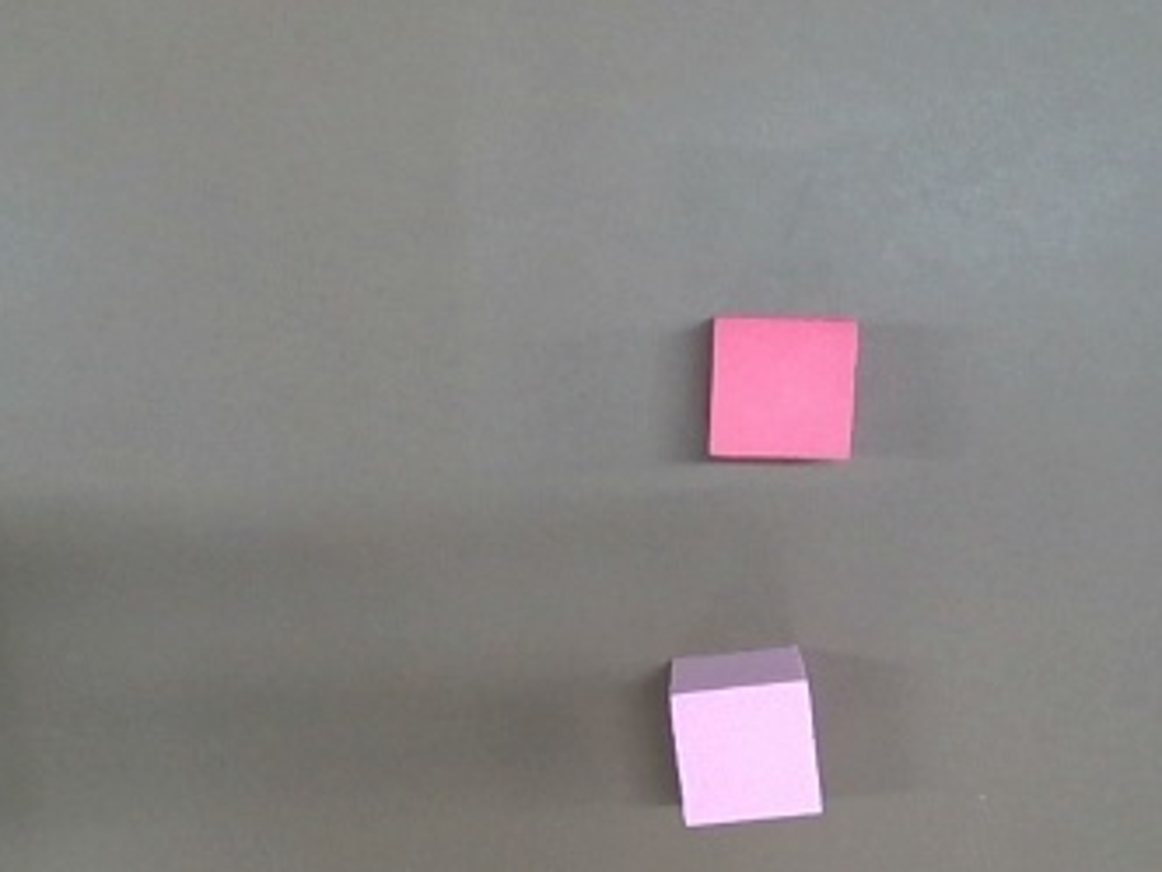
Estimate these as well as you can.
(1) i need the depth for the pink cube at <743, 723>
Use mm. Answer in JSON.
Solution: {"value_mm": 588}
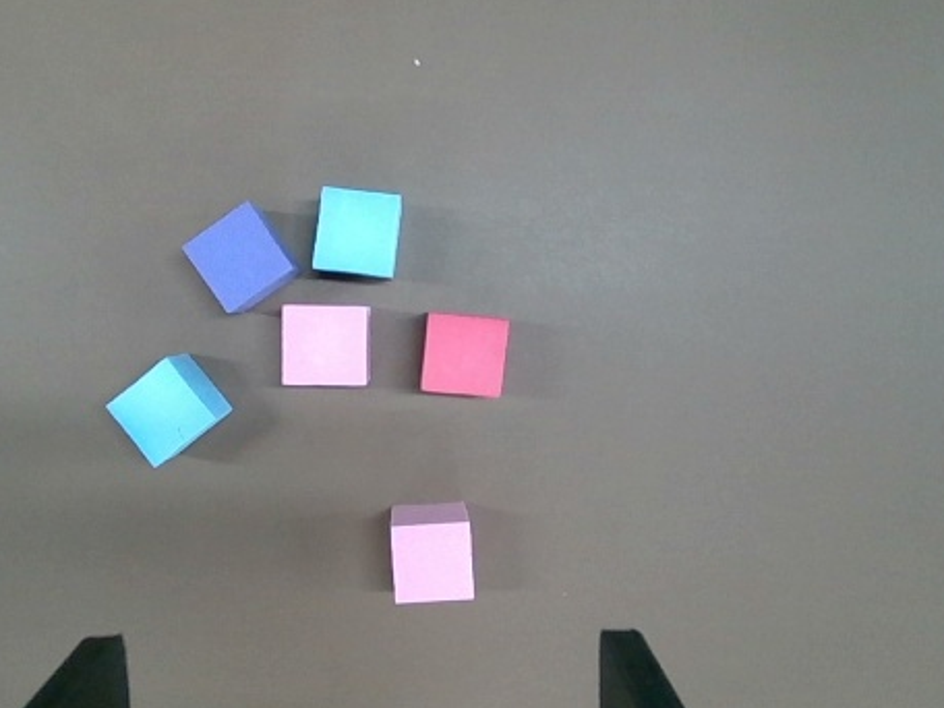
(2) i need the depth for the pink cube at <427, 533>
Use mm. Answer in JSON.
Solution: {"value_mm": 605}
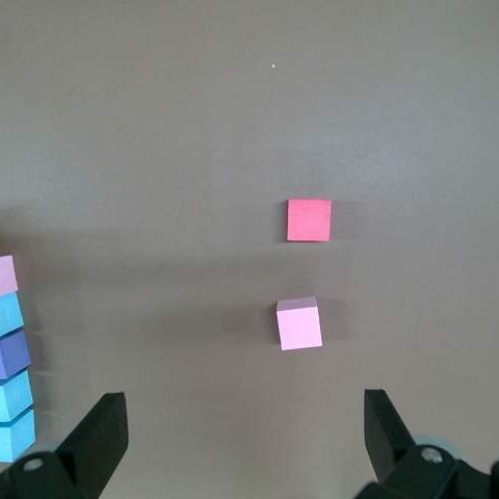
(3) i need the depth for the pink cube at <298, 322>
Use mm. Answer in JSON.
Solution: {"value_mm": 588}
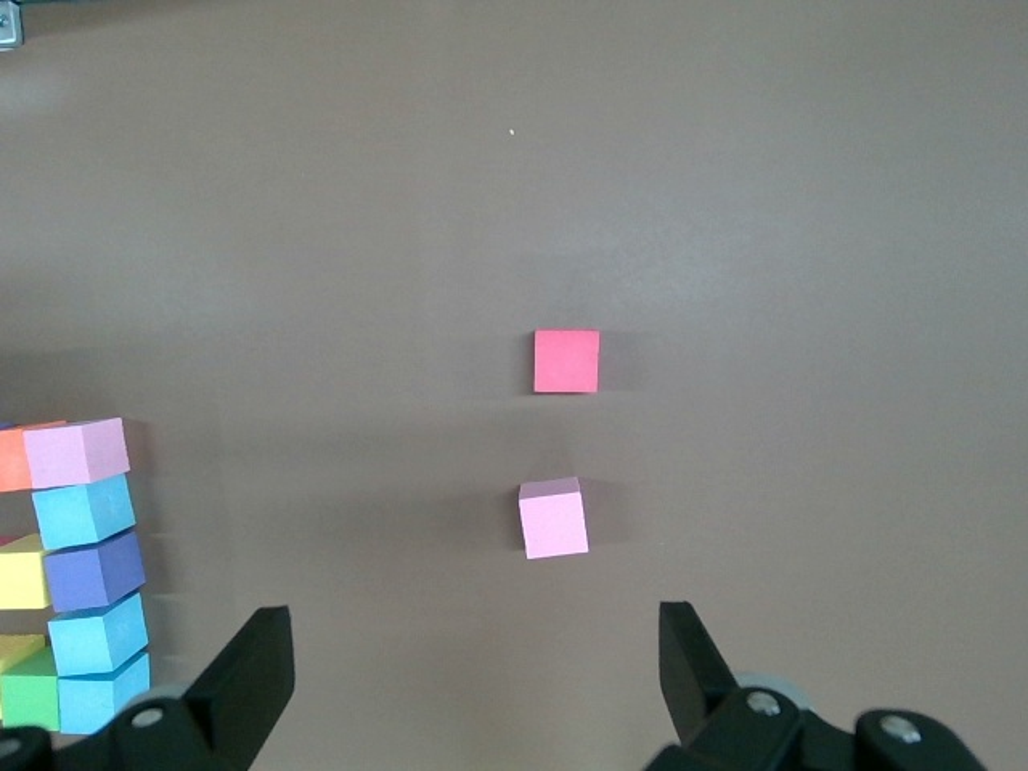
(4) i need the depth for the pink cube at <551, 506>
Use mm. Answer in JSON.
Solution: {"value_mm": 598}
